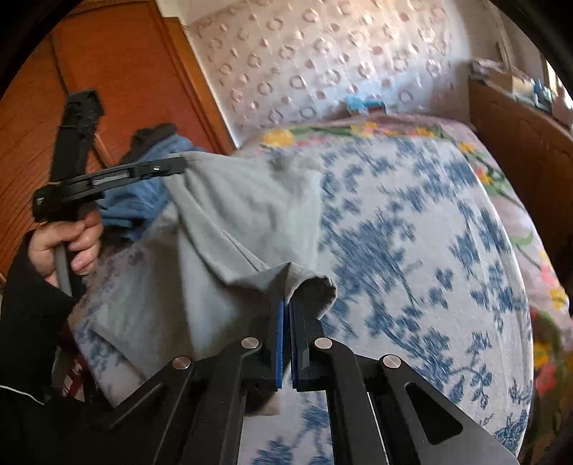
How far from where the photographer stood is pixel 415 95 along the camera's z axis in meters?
1.341

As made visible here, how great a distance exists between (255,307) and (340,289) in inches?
2.63

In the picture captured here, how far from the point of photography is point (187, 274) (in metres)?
0.164

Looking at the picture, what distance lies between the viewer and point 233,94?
1864mm

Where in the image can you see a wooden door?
(118, 86)

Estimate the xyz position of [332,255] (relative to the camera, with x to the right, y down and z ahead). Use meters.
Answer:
(0.042, 0.011, 0.194)

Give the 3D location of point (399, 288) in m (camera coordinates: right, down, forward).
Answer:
(0.087, 0.034, 0.151)

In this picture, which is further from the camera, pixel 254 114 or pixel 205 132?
pixel 254 114

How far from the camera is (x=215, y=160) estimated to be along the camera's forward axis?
23.4 cm

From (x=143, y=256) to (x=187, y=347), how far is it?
200mm

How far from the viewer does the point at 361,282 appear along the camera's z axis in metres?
0.167

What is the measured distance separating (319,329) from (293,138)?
1.288 metres

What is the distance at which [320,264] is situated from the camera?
0.630 ft

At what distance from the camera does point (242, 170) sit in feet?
0.781

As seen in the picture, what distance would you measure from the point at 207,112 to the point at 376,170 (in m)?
1.368

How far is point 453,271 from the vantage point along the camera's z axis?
140 millimetres

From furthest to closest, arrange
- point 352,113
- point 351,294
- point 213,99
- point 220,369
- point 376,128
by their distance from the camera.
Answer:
point 213,99
point 352,113
point 376,128
point 351,294
point 220,369

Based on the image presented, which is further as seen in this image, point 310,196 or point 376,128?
point 376,128
